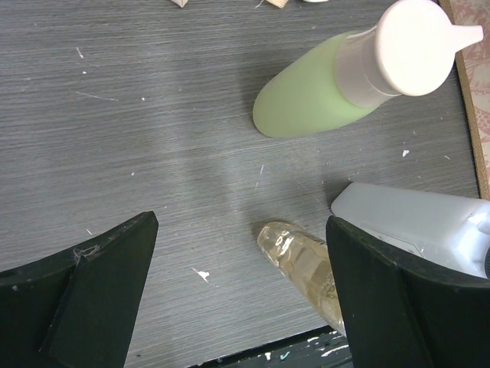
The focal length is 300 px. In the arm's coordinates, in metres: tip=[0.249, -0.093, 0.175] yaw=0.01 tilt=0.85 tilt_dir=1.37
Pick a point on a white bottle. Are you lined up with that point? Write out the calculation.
White bottle: pixel (441, 228)
Going straight down, the gripper lands at: (204, 191)
Offset right in the image ~ 0.148 m
Offset up in the image ~ -0.014 m
Image right, in the arm's axes = (cos(yaw), sin(yaw)) = (cos(0.01), sin(0.01)) = (1.000, 0.010)
Image up, in the arm's axes = (-sin(yaw), cos(yaw)) = (-0.010, 1.000)
Move = offset right * image right + offset up * image up = 0.148 * (1.000, 0.010) + (-0.014) * (-0.010, 1.000) = (0.148, -0.013) m
Target = tip + move = (0.249, -0.093) + (0.148, -0.013) = (0.397, -0.106) m
Length of the move = sqrt(0.148**2 + (-0.013)**2) = 0.149 m
Lined up (within 0.02 m)? 0.149 >= 0.02, so no
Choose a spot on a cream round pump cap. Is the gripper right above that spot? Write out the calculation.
Cream round pump cap: pixel (417, 41)
Going straight down, the gripper lands at: (204, 191)
Offset right in the image ~ 0.085 m
Offset up in the image ~ 0.089 m
Image right, in the arm's axes = (cos(yaw), sin(yaw)) = (cos(0.01), sin(0.01)) = (1.000, 0.010)
Image up, in the arm's axes = (-sin(yaw), cos(yaw)) = (-0.010, 1.000)
Move = offset right * image right + offset up * image up = 0.085 * (1.000, 0.010) + 0.089 * (-0.010, 1.000) = (0.084, 0.090) m
Target = tip + move = (0.249, -0.093) + (0.084, 0.090) = (0.333, -0.003) m
Length of the move = sqrt(0.084**2 + 0.090**2) = 0.123 m
Lined up (within 0.02 m)? 0.123 >= 0.02, so no
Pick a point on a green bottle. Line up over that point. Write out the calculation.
Green bottle: pixel (338, 83)
Going straight down, the gripper lands at: (204, 191)
Offset right in the image ~ 0.066 m
Offset up in the image ~ 0.077 m
Image right, in the arm's axes = (cos(yaw), sin(yaw)) = (cos(0.01), sin(0.01)) = (1.000, 0.010)
Image up, in the arm's axes = (-sin(yaw), cos(yaw)) = (-0.010, 1.000)
Move = offset right * image right + offset up * image up = 0.066 * (1.000, 0.010) + 0.077 * (-0.010, 1.000) = (0.065, 0.078) m
Target = tip + move = (0.249, -0.093) + (0.065, 0.078) = (0.314, -0.015) m
Length of the move = sqrt(0.065**2 + 0.078**2) = 0.102 m
Lined up before the move (within 0.02 m)? 0.102 >= 0.02, so no
